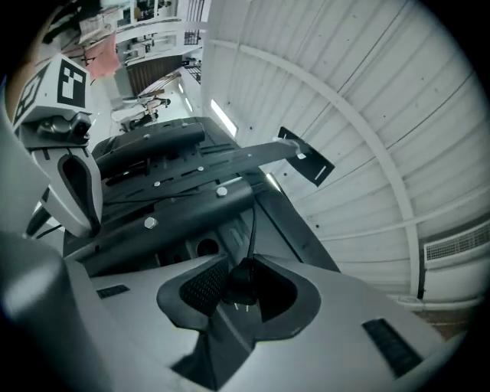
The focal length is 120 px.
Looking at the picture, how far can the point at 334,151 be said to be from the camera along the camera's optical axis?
3.543ft

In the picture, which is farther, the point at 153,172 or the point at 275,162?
the point at 275,162

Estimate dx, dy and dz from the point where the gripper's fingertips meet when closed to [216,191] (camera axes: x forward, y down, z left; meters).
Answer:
(0.038, -0.060, 0.026)

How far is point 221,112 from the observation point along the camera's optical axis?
2034mm

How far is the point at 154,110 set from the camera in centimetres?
340.3

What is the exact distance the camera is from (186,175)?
0.714ft

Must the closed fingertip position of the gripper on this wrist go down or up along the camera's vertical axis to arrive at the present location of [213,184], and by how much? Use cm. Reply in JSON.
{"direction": "up", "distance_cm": 7.6}

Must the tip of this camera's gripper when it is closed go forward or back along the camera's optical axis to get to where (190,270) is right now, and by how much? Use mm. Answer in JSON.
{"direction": "back", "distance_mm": 38}

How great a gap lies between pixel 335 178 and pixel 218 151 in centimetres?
145.8

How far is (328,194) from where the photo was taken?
135.8cm

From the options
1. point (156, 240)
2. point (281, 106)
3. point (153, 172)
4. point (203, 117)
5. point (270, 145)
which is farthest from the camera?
point (281, 106)

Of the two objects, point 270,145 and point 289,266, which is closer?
point 289,266

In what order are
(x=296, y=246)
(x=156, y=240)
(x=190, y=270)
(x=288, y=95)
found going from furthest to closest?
1. (x=288, y=95)
2. (x=296, y=246)
3. (x=156, y=240)
4. (x=190, y=270)

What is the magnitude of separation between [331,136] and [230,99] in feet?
7.94

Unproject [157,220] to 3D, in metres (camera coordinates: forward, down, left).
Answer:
(0.113, 0.027, 0.096)

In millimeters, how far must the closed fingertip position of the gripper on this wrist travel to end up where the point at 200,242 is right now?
74

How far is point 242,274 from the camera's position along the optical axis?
0.10m

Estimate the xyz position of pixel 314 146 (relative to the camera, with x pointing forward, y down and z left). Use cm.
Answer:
(126.5, -64.0, -91.7)

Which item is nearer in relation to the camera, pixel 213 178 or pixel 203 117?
pixel 213 178

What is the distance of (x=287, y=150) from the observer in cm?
30.8

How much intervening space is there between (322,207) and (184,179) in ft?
6.00

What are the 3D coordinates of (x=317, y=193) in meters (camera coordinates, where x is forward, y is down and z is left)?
(1.511, -0.044, -1.079)

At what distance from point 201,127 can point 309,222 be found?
2112 mm

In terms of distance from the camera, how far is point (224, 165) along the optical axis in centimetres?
24.0

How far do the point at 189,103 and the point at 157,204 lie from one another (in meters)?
6.18

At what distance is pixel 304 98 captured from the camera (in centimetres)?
106.9

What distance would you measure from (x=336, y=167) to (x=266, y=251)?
4.756 ft
